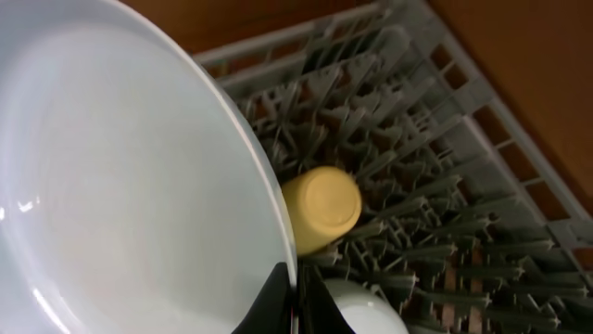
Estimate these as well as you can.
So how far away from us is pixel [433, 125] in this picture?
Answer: About 42.6cm
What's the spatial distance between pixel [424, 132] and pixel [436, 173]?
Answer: About 5.8cm
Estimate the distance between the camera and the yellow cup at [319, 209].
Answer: About 23.8cm
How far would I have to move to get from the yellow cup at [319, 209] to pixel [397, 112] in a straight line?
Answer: About 24.8cm
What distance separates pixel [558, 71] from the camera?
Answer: About 33.3cm
